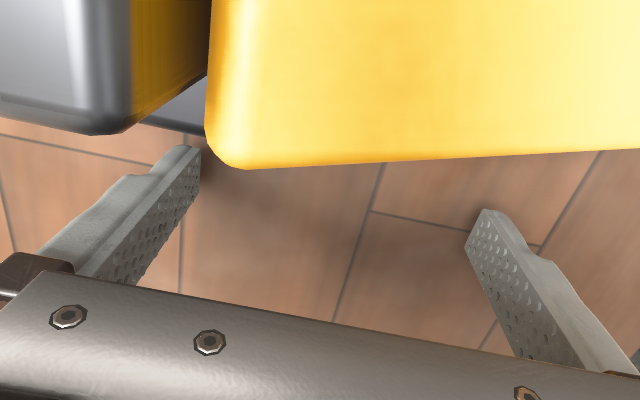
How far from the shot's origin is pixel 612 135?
94 millimetres

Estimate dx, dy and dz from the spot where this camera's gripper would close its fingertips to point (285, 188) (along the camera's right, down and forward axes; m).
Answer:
(-0.022, -0.005, 0.010)

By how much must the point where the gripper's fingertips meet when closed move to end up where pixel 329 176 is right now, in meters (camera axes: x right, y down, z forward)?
(-0.004, -0.010, 0.007)

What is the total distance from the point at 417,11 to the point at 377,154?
19 millimetres

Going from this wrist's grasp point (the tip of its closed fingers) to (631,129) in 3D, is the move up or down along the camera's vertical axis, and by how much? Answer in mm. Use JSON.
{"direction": "up", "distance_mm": 18}

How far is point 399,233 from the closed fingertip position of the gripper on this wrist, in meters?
0.037

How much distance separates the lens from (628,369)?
89mm

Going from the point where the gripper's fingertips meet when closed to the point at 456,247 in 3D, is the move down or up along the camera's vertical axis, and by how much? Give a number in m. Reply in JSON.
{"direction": "down", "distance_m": 0.021}

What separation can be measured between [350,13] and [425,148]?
26 millimetres

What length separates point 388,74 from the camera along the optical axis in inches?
1.96

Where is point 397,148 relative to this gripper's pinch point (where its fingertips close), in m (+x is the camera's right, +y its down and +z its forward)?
(0.004, -0.008, -0.094)

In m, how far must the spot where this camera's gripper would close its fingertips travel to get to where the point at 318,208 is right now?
0.017

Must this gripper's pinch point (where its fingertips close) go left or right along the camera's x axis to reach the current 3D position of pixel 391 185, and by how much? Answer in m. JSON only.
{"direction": "right", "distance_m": 0.022}

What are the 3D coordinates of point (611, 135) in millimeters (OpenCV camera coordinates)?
(71, -16, 94)

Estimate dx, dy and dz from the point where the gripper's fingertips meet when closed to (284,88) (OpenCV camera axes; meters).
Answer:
(-0.012, -0.013, -0.109)

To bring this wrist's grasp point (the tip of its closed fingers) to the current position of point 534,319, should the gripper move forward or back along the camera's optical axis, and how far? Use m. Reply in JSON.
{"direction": "back", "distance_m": 0.045}

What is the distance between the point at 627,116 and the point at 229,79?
0.098 metres

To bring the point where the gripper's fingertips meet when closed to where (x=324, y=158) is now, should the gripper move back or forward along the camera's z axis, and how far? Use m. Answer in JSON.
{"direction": "back", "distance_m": 0.100}

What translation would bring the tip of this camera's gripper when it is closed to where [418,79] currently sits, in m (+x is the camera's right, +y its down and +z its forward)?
(0.006, -0.017, -0.100)

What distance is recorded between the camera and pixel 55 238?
87mm
